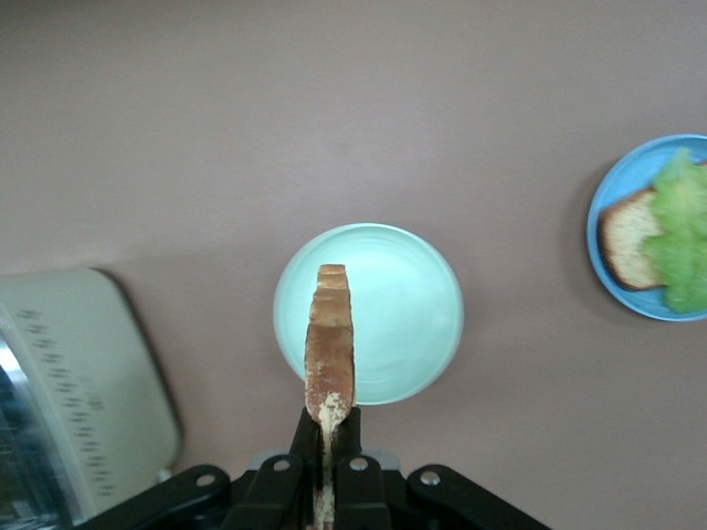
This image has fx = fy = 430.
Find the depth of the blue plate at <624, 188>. around 0.456 m
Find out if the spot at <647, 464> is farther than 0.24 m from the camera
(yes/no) yes
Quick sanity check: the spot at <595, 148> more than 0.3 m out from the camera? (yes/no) yes
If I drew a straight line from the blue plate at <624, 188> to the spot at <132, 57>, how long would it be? around 0.553 m
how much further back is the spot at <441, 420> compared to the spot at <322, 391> around 0.351 m
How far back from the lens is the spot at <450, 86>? around 0.462 m
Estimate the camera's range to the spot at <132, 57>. around 0.464 m
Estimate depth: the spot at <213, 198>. around 0.476 m
